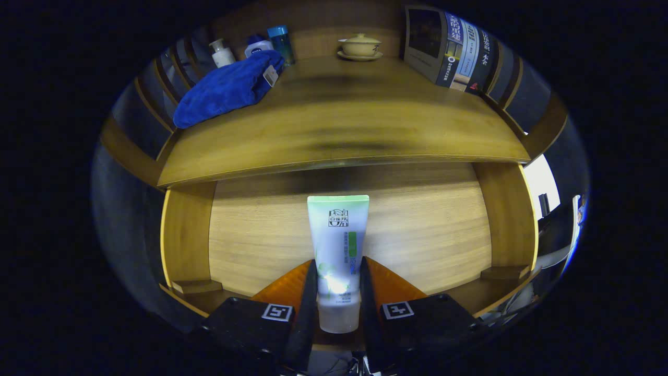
### Say the depth of pixel (256, 266).
roughly 0.233 metres

### How far are pixel (256, 266) and pixel (463, 276) from each other?
roughly 0.356 metres

### What's the z-distance of pixel (269, 207) from the camera?
roughly 0.265 metres

### Estimate depth: pixel (328, 258).
roughly 0.111 metres

### How far does pixel (253, 209) lie from the point of view of this shot?
roughly 0.265 metres

### distance camera pixel (463, 276)
roughly 0.205 metres

